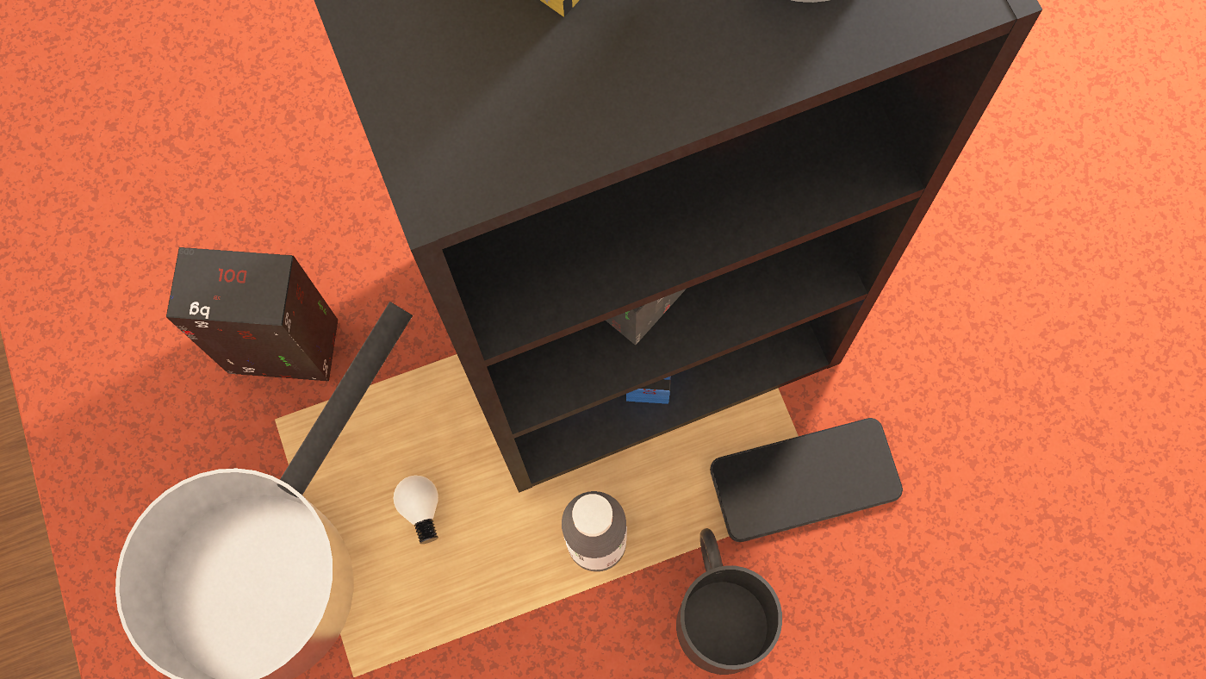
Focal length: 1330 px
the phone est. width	7 centimeters.
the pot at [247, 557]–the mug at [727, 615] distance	41 centimeters.
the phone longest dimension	15 centimeters.
